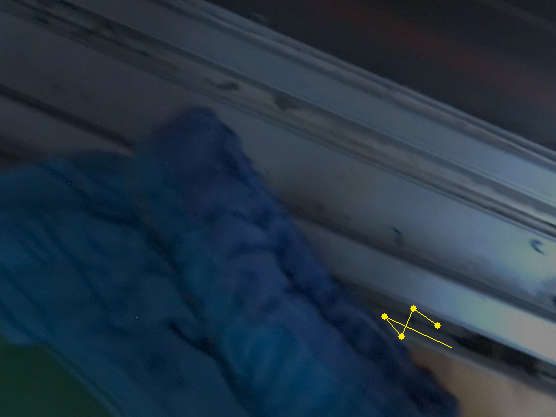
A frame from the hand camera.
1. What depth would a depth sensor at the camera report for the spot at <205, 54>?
Around 176 millimeters.
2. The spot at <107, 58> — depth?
The spot at <107, 58> sits about 182 millimeters away.
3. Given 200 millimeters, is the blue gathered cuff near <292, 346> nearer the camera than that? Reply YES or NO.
YES
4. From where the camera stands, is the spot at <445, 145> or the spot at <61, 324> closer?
The nearer one is the spot at <61, 324>.
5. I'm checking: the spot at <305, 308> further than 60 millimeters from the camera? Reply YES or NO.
YES
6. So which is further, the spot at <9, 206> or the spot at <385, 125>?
The spot at <385, 125> is further.
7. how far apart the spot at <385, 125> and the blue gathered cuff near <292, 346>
Around 77 millimeters.
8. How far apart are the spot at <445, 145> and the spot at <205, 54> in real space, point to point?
About 75 millimeters apart.
